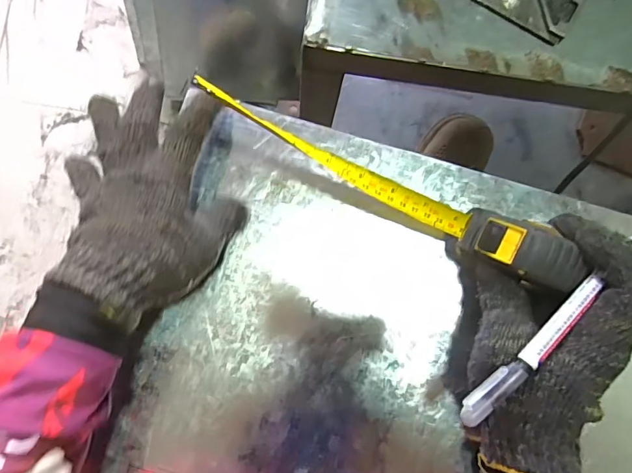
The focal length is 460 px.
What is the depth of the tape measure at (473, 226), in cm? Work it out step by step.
Opposite edges: (196, 75), (580, 281)
Real size ≈ 28.5 cm
Size in the image = √((580 − 196)² + (281 − 75)²) = 436 px
Depth = focal length × real size / size in the image = 460 × 28.5 / 436 = 30.1 cm
